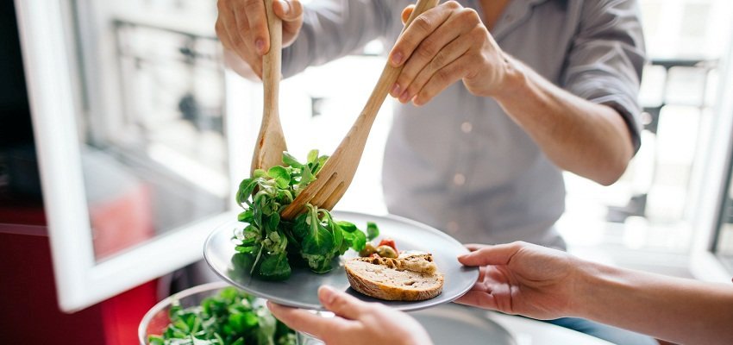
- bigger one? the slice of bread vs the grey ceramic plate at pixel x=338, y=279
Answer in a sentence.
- When sizing up the slice of bread and the grey ceramic plate at pixel x=338, y=279, the larger one is the grey ceramic plate.
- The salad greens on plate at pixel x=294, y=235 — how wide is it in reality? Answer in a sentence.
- The span of the salad greens on plate at pixel x=294, y=235 from edge to edge is 13.4 cm.
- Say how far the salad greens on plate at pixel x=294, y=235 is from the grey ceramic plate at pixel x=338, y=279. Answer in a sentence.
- The distance separating the salad greens on plate at pixel x=294, y=235 and the grey ceramic plate at pixel x=338, y=279 is roughly 6.4 cm.
